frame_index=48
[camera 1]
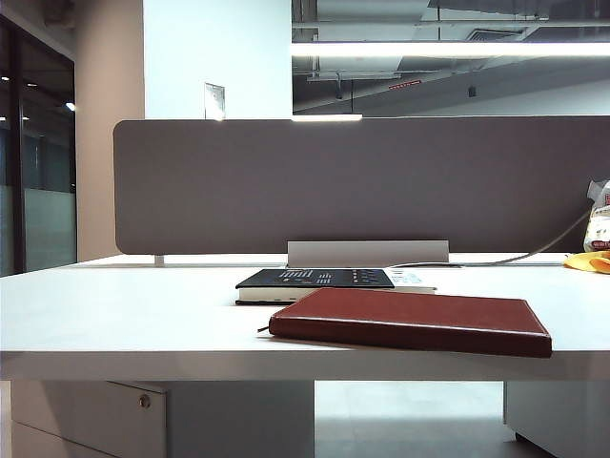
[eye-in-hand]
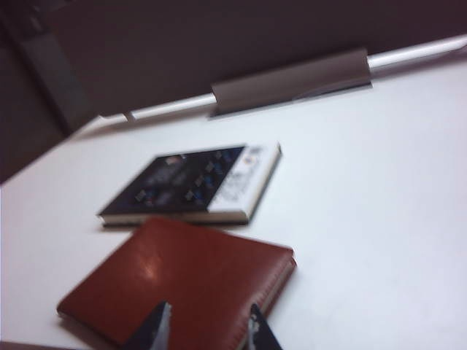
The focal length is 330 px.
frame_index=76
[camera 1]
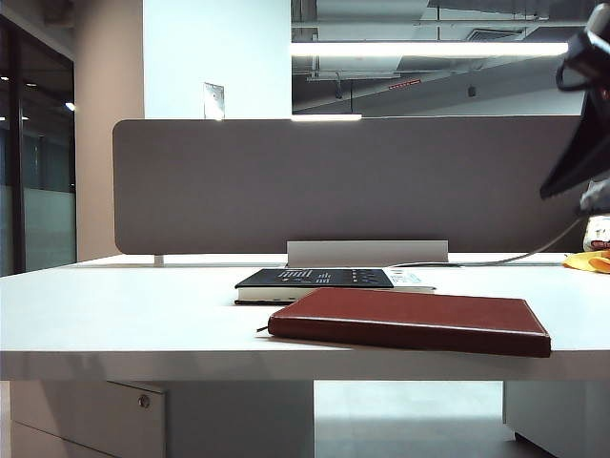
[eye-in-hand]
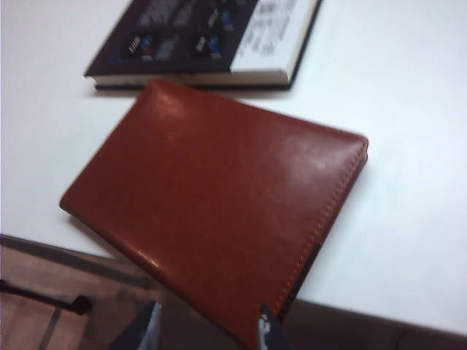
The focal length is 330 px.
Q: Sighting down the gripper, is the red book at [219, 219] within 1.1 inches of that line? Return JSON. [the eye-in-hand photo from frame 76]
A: {"value": false}
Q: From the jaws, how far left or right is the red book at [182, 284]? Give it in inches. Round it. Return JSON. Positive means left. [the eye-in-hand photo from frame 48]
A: {"left_in": 2}
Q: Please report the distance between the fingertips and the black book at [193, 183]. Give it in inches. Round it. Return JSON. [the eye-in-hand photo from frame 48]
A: {"value_in": 16}
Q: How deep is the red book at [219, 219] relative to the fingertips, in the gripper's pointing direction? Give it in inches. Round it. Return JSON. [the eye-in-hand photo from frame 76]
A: {"value_in": 4}
